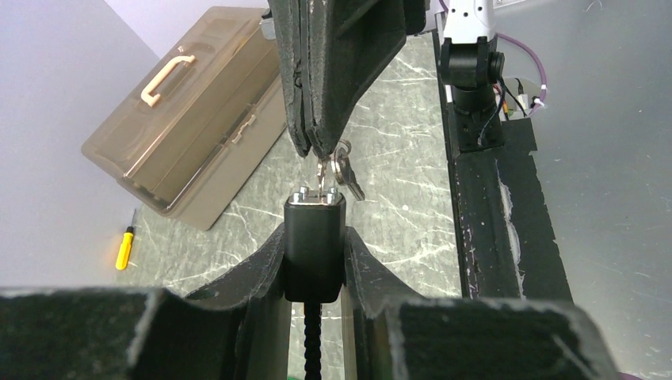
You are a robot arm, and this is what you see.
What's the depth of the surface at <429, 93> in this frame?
About 662mm
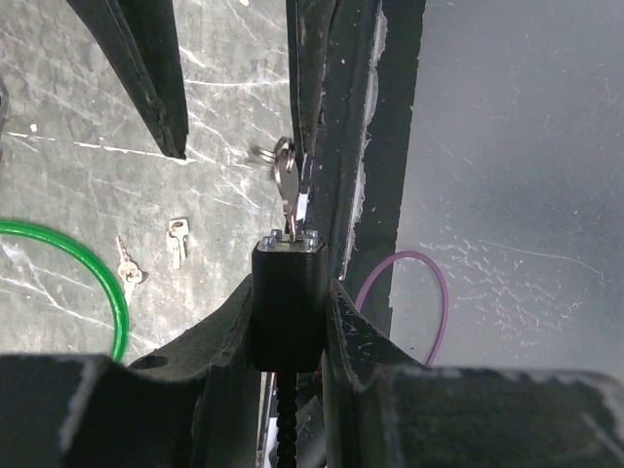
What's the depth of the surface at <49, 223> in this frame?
About 411mm
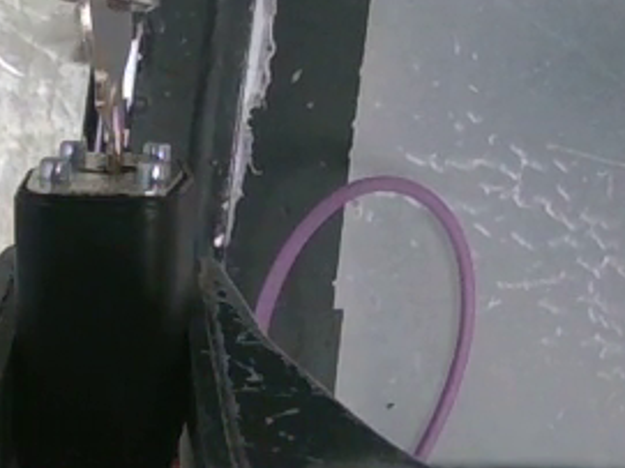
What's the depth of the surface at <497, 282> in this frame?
About 522mm
